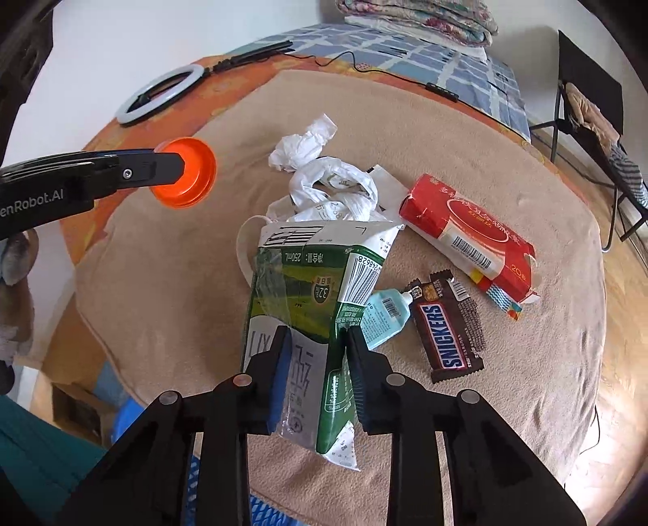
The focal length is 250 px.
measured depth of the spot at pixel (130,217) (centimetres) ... 23.1
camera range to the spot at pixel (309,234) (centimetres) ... 13.2
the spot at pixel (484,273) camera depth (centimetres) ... 16.6
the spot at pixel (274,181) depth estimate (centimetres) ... 23.9
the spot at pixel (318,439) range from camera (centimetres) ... 9.7
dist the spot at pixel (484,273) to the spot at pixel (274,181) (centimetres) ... 21.2
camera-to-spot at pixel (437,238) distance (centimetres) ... 17.7
